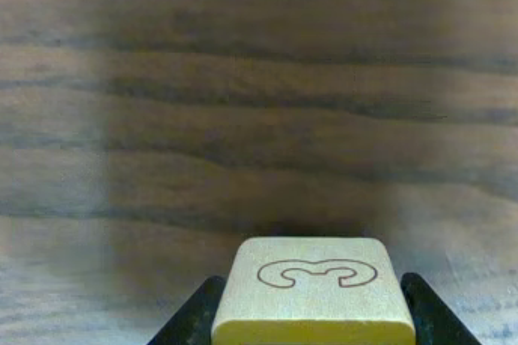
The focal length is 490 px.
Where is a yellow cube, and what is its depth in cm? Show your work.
Location: (312, 332)
Edges: (216, 320), (411, 320)
Apparent span = 411 − 216 = 195 px
Actual span ≈ 2.9 cm
Depth = focal length × actual span ÷ apparent span = 490 × 2.9 ÷ 195 = 7.3 cm
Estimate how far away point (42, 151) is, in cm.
9.9
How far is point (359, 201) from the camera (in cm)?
10.6
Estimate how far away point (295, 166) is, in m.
0.104
